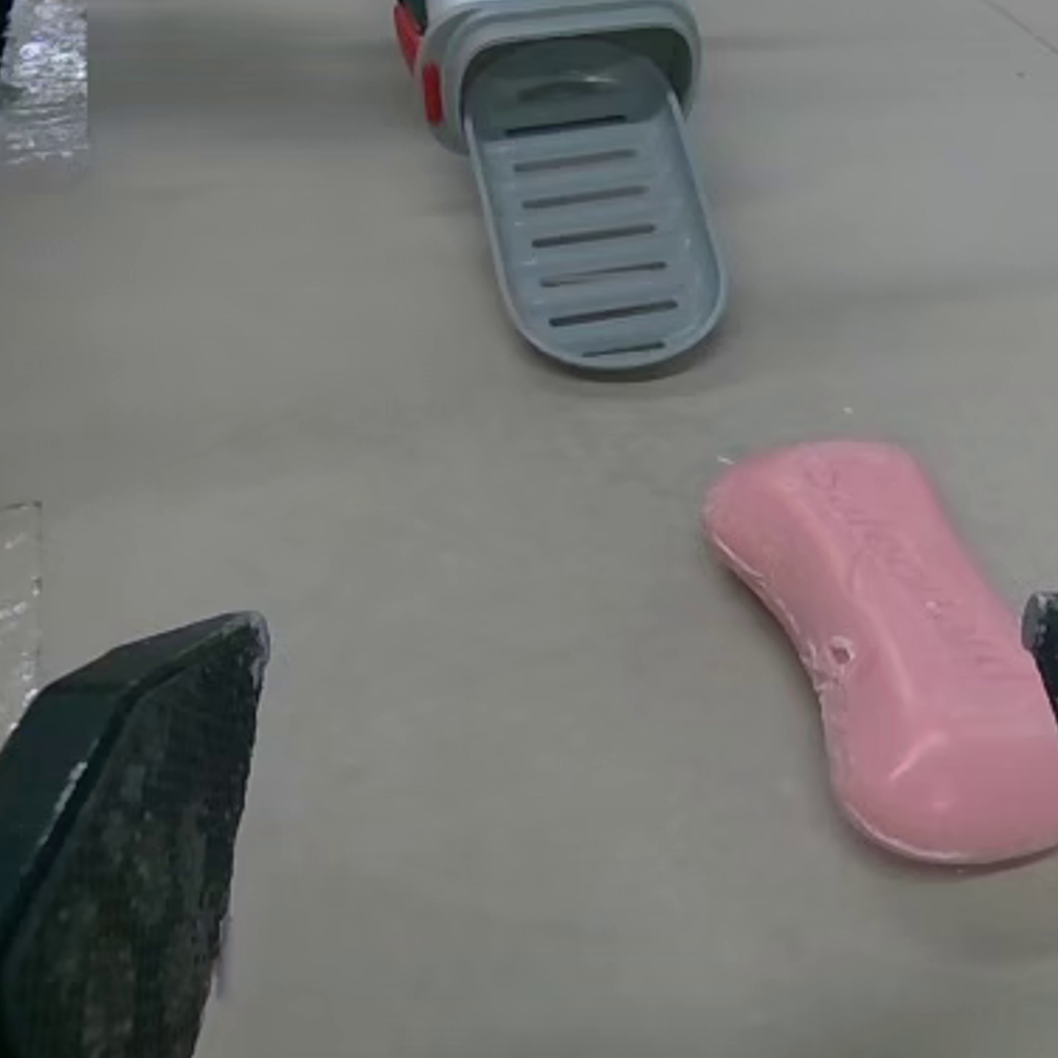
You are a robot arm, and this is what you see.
which way must the pink soap bar travel sideways to end up centred in the photo?
left

The pink soap bar is where the grey inner tray at column 575, row 125 needs to go. Does it have to move closer to the camera or farther from the camera?
closer

At a 26 millimeters opening, is the grey inner tray at column 575, row 125 narrow enough for the gripper fingers? Return a boolean.
false

For reaching the pink soap bar, does the grey inner tray at column 575, row 125 go up or down in the picture?
down

With fingers that open to 80 millimeters, is the pink soap bar too wide for the gripper to close around it? Return a boolean.
false

Someone wants to drag the grey inner tray at column 575, row 125 to the pink soap bar. Do they drag it right or left in the picture?
right

